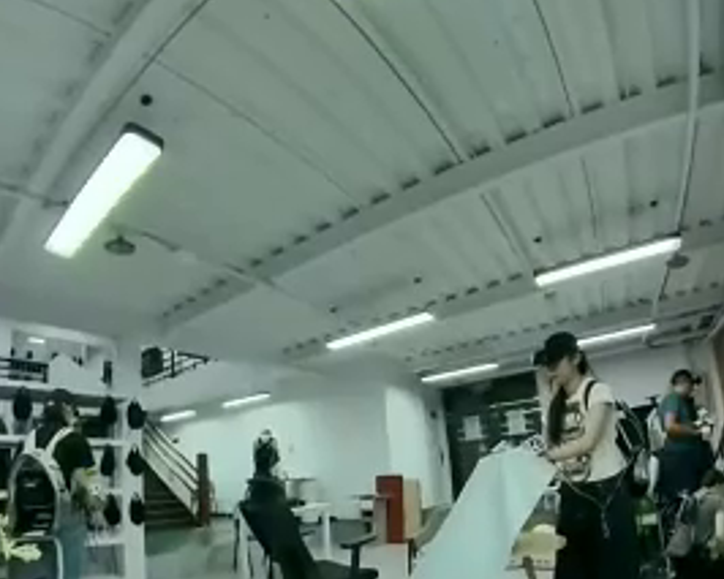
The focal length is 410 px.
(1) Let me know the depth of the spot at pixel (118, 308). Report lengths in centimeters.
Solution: 376.5 centimeters or so.
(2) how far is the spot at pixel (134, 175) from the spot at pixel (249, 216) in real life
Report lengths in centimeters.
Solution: Somewhere around 113.1 centimeters.
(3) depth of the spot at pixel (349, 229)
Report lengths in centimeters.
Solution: 307.9 centimeters or so.
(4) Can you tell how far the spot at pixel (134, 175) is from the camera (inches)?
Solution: The depth is 71.3 inches.
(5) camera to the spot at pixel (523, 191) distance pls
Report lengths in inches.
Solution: 123.6 inches.
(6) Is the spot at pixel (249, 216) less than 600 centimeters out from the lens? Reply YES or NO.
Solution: YES.
